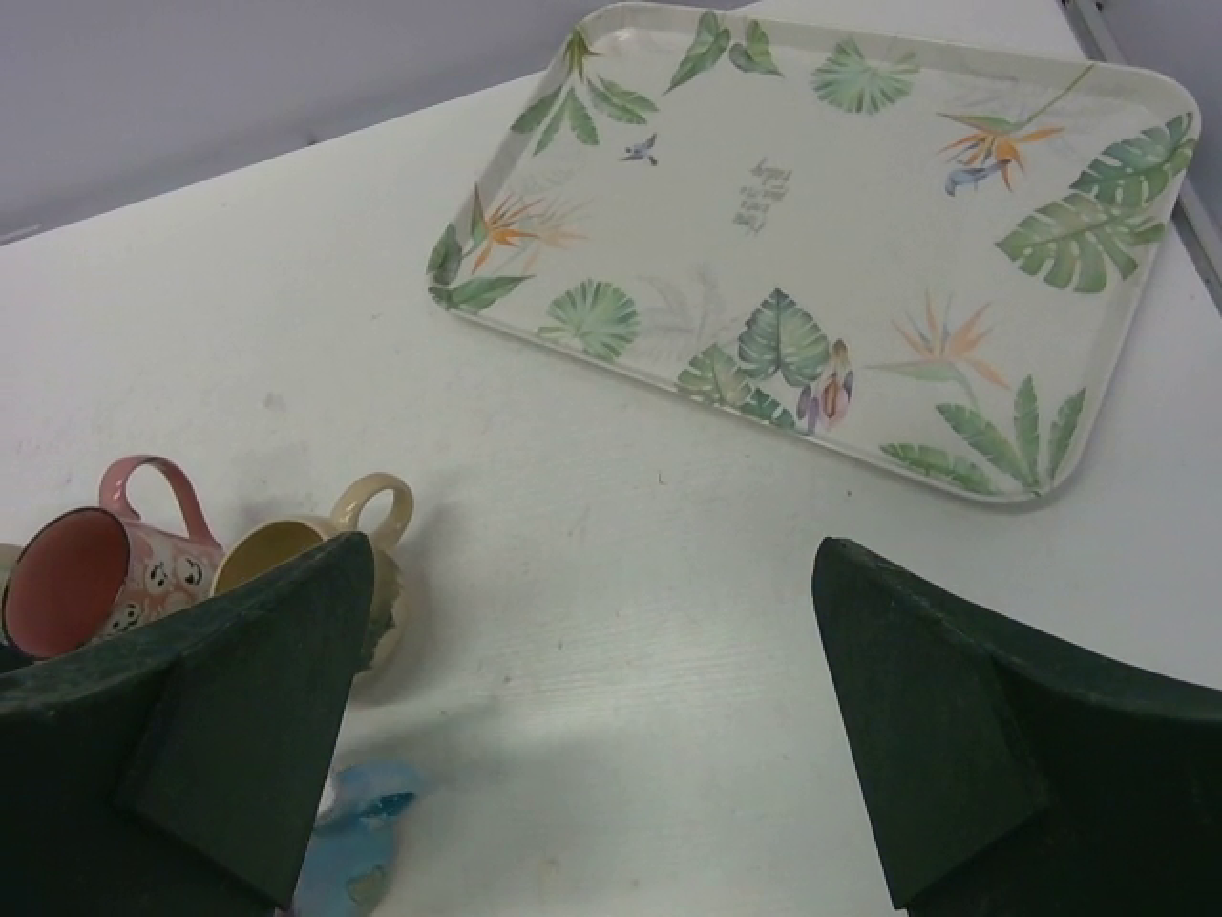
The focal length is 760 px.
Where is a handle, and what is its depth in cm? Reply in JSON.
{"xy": [111, 495], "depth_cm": 43.0}
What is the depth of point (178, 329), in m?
0.622
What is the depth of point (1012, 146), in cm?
47.2
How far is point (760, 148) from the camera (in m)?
0.525
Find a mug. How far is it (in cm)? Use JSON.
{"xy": [100, 574], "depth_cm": 46.2}
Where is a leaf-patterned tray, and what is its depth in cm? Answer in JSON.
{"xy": [875, 247], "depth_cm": 47.3}
